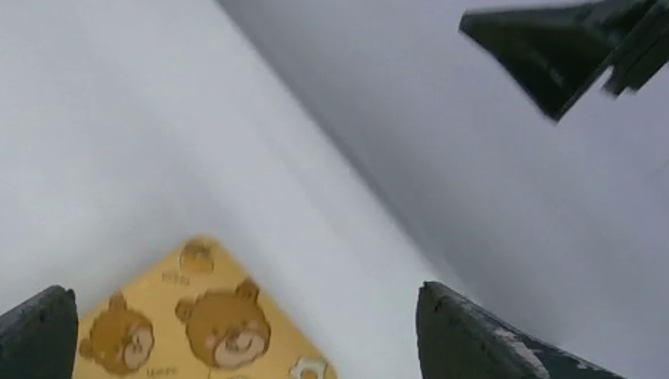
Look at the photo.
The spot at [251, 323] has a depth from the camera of 528 millimeters.
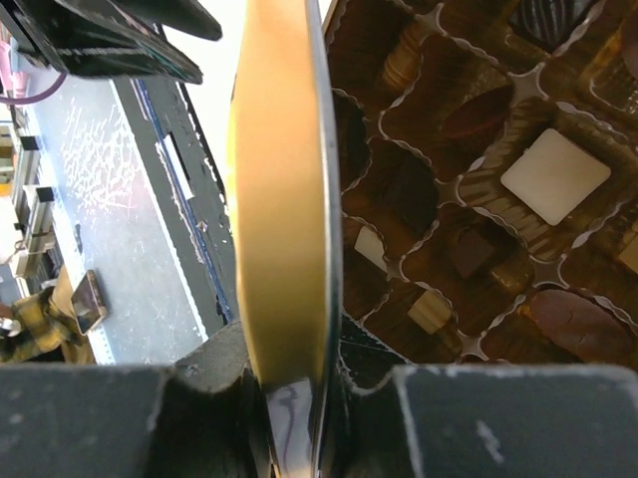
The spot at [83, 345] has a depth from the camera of 1053 millimeters.
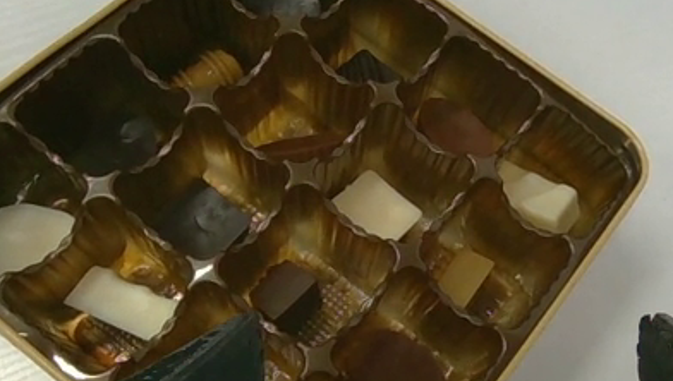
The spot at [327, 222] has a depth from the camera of 247 millimeters.
